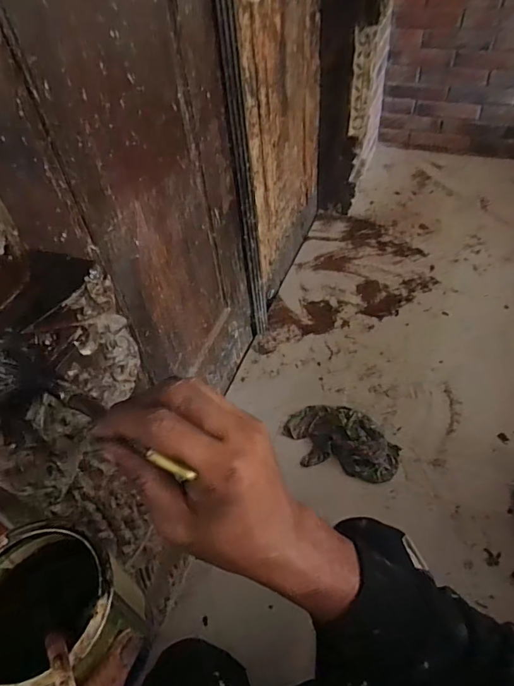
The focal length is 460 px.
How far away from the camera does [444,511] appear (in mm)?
920

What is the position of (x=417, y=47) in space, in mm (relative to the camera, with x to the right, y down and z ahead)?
(569, -1049, 1627)

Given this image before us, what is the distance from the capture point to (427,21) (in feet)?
5.127

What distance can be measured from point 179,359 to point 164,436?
0.655 meters

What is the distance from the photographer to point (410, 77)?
5.569 ft

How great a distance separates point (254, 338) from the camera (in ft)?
4.164

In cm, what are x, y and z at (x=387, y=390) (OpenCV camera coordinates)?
(31.6, 11.6, 111.1)

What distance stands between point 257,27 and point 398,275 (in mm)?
760

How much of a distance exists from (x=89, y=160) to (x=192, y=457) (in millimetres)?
460

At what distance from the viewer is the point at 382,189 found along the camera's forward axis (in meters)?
1.702

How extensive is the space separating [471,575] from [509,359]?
53.3cm

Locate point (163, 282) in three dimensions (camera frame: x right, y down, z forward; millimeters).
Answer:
(-158, -103, 777)

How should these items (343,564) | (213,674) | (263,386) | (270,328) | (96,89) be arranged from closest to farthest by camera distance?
(343,564) → (96,89) → (213,674) → (263,386) → (270,328)

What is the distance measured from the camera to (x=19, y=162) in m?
0.473

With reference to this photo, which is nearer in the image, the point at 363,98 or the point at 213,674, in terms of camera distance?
the point at 213,674

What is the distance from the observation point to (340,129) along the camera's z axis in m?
1.408

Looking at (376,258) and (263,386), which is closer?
(263,386)

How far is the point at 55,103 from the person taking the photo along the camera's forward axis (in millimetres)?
497

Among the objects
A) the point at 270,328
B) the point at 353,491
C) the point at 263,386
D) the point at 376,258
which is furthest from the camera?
the point at 376,258

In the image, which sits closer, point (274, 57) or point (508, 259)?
point (274, 57)

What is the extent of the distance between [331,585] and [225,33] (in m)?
0.841

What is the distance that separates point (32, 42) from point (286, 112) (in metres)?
0.808

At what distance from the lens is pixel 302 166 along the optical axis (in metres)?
1.366
